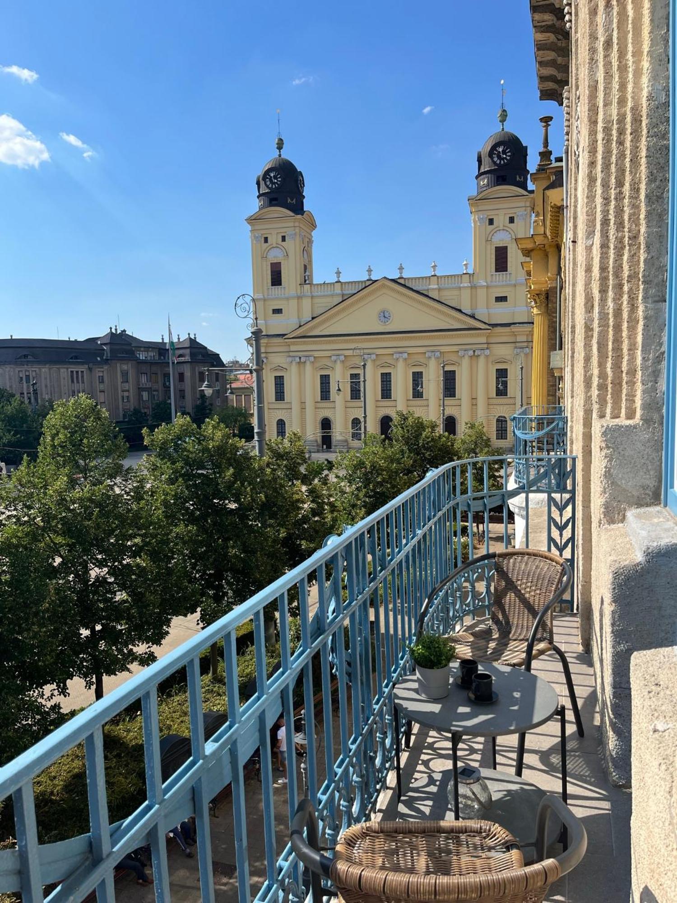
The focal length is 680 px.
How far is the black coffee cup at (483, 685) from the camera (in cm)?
289.6
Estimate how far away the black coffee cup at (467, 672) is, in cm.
303.5
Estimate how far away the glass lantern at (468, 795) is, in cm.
256.1
